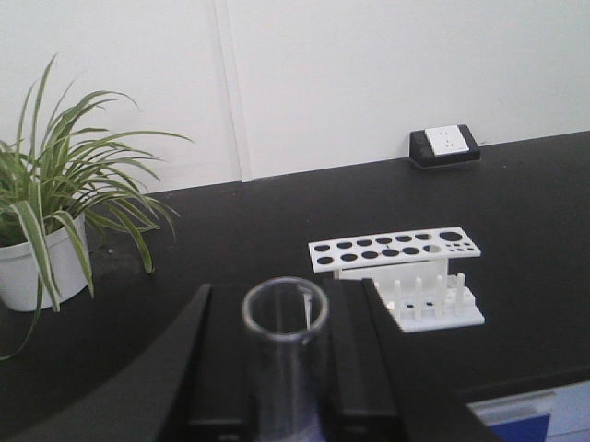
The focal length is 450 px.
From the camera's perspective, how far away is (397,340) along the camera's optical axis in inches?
3.64

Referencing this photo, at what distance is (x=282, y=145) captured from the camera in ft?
3.704

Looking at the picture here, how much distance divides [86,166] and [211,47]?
16.82 inches

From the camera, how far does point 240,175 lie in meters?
1.146

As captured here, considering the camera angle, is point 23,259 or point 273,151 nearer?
point 23,259

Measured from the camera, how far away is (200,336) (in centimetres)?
9.2

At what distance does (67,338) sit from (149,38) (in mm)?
643

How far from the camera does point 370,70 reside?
1082mm

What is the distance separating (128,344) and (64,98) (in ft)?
2.083

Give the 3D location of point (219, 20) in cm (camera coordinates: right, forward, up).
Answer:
(-14.4, 99.0, 39.4)

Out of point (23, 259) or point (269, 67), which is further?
point (269, 67)

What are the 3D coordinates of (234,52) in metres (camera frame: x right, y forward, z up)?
(-0.116, 1.024, 0.335)

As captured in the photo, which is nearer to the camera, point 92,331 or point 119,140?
point 92,331

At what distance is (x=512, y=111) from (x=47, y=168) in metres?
1.073

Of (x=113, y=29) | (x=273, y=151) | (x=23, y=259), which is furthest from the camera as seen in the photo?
(x=273, y=151)

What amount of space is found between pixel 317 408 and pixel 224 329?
0.081 ft

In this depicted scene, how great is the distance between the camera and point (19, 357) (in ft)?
2.066

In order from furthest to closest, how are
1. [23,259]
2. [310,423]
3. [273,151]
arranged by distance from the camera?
[273,151]
[23,259]
[310,423]

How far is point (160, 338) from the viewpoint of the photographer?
0.092 m

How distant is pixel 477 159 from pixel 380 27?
395mm

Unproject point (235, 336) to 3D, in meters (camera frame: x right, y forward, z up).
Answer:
(-0.011, 0.095, -0.028)

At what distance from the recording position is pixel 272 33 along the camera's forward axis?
1019 mm

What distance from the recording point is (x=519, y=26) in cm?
108.7
